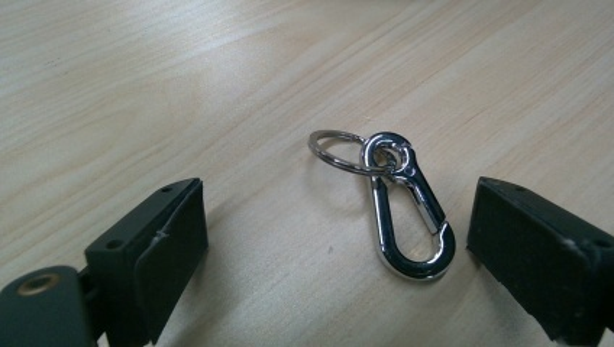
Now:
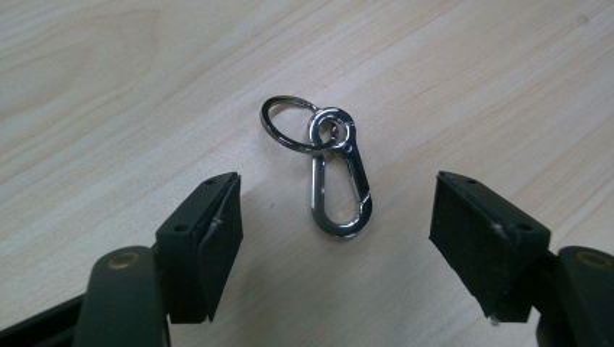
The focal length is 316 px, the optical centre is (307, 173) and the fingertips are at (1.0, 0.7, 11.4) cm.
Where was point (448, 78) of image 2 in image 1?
[498, 100]
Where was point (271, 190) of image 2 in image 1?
[327, 231]
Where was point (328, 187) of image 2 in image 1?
[395, 220]
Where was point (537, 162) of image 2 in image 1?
out of view
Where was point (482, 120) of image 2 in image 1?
[553, 135]
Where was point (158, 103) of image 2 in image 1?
[199, 152]
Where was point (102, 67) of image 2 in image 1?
[145, 125]
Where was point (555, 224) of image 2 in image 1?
out of view
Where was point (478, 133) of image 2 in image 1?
[553, 148]
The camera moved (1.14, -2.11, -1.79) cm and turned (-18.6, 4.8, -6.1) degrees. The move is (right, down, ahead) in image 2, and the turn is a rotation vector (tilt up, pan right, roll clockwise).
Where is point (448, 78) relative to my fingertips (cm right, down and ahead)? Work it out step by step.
In image 1: (498, 100)
Lens distortion: small
With the camera's turn undone = (498, 100) rotated by (18.6, -4.8, 6.1) degrees = (497, 8)
Parallax in y = 8 - 78 = -70 px
Pixels from centre = 8 - 173 = -165 px
Depth = (focal length × move down - pixels from centre × move ahead) / parallax = (316 × (-2.11) - (-165) × (-1.79)) / (-70) = (-666.76 - 295.35) / (-70) = -962.11 / (-70) = 13.7 cm
Right of the camera = (x - centre x) × depth / focal length = (448 - 307) × 13.7 / 316 = 6.1 cm
Down from the camera = (y - centre y) × depth / focal length = (78 - 173) × 13.7 / 316 = -4.1 cm
From the fingertips = (right, down, depth) - fingertips = (6.1, -4.1, 13.7) - (1.0, 0.7, 11.4) = (5.1, -4.8, 2.3) cm
Between the fingers? no
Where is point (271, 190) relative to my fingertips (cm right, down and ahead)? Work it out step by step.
In image 1: (327, 231)
Lens distortion: small
With the camera's turn undone = (327, 231) rotated by (18.6, -4.8, 6.1) degrees = (300, 128)
Parallax in y = 128 - 190 = -62 px
Pixels from centre = 128 - 173 = -45 px
Depth = (focal length × move down - pixels from centre × move ahead) / parallax = (316 × (-2.11) - (-45) × (-1.79)) / (-62) = (-666.76 - 80.55) / (-62) = -747.31 / (-62) = 12.1 cm
Right of the camera = (x - centre x) × depth / focal length = (271 - 307) × 12.1 / 316 = -1.4 cm
Down from the camera = (y - centre y) × depth / focal length = (190 - 173) × 12.1 / 316 = 0.7 cm
From the fingertips = (right, down, depth) - fingertips = (-1.4, 0.7, 12.1) - (1.0, 0.7, 11.4) = (-2.4, 0.0, 0.7) cm
Between the fingers? maybe
